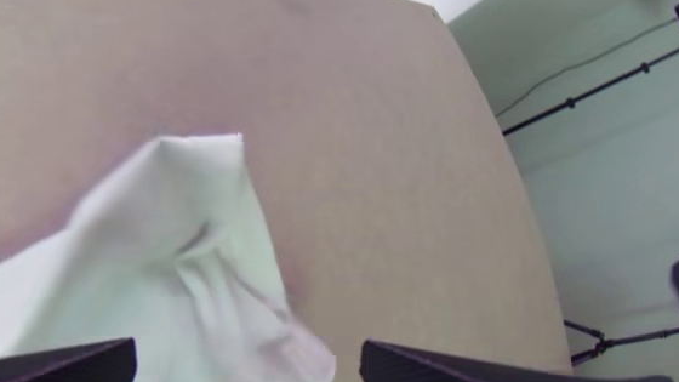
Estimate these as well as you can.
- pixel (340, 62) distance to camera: 38.7 centimeters
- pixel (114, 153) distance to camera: 22.2 centimeters
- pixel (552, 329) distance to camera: 53.5 centimeters
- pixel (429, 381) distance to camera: 7.6 centimeters
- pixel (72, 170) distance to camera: 20.1 centimeters
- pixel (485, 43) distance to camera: 110.9 centimeters
